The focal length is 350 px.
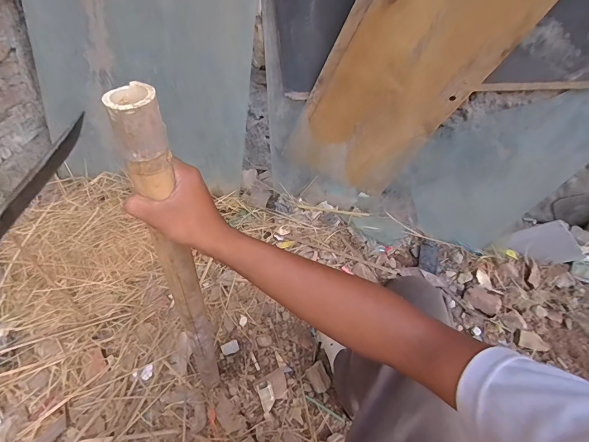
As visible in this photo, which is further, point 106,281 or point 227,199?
point 227,199

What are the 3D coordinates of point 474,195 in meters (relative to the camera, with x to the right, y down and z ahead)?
(0.614, -0.086, 1.195)

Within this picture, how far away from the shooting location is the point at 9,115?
1.136 metres

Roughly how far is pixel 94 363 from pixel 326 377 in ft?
1.878

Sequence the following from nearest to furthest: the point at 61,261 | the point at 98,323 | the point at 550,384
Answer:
the point at 550,384 → the point at 98,323 → the point at 61,261

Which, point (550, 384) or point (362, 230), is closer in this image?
point (550, 384)

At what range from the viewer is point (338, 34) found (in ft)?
3.026

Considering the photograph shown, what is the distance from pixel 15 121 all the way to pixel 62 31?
374 mm

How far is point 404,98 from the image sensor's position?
40.40 inches

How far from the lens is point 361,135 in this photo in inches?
44.07

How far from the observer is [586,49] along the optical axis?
2.772ft

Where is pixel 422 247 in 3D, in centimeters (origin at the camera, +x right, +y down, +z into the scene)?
(42.6, 8.8, 116.3)

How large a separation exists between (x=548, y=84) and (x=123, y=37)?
1.178 m

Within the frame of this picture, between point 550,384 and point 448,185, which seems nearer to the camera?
point 550,384

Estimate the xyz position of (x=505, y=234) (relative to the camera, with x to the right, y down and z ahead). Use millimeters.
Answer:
(752, 49, 1247)

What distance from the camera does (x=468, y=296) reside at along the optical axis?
3.386 ft

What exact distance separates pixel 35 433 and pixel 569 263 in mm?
1520

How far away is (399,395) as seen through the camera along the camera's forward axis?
48.3cm

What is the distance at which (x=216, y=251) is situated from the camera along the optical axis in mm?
364

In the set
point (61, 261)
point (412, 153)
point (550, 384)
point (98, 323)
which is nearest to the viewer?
point (550, 384)

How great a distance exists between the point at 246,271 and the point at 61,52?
107.1cm

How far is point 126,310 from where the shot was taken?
3.076 ft

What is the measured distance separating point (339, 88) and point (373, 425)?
859 mm
